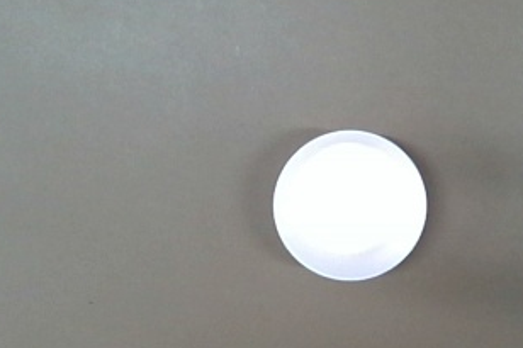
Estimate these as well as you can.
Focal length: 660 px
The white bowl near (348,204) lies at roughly 55 cm from the camera.
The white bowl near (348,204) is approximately 13 cm in width.
